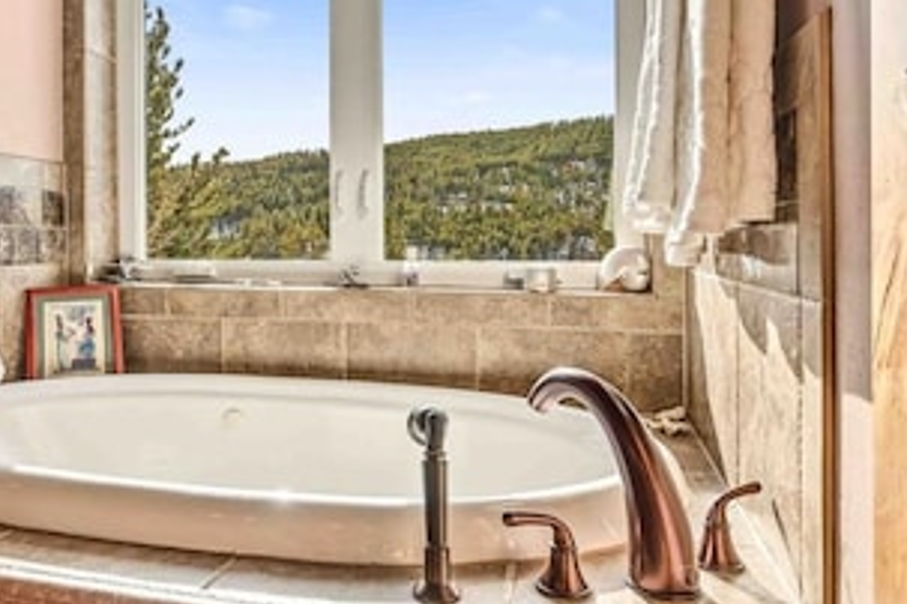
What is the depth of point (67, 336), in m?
2.398
